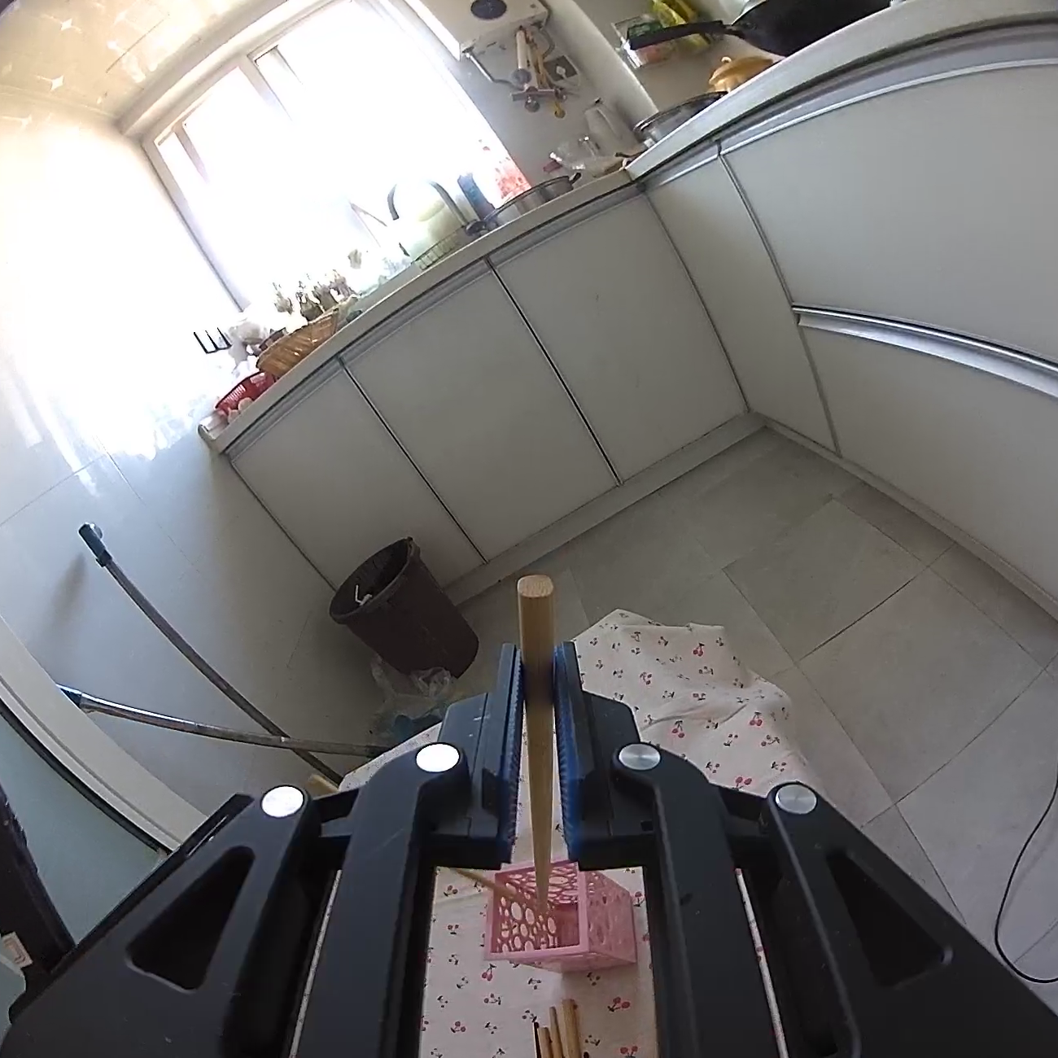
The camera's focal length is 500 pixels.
the dark bin seen at 405,615 breadth ... 211mm
nearer of the pink basket seen at 536,934 and the dark bin seen at 405,615 ... the pink basket
